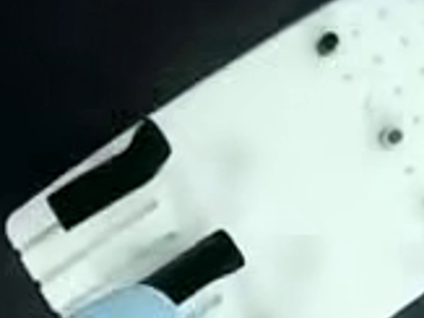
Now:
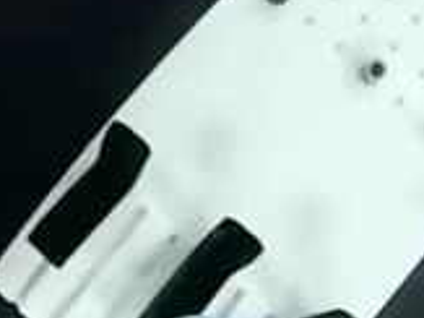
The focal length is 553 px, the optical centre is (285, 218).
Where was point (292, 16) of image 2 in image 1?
[333, 70]
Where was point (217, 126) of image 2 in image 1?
[238, 149]
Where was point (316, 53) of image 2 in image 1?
[344, 107]
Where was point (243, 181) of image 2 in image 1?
[249, 203]
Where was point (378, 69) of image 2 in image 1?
[396, 136]
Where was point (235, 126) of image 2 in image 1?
[254, 153]
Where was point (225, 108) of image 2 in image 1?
[250, 134]
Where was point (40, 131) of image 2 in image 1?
[85, 109]
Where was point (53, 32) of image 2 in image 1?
[120, 26]
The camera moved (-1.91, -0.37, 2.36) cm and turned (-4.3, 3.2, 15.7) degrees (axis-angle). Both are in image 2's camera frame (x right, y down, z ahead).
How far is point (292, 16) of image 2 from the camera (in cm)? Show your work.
Same point in image 1: (333, 70)
Lens distortion: too large to triangulate
Depth by eye ≈ 26.0 cm
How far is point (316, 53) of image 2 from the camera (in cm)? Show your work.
Same point in image 1: (344, 107)
Lens distortion: too large to triangulate
Depth by eye ≈ 26.2 cm
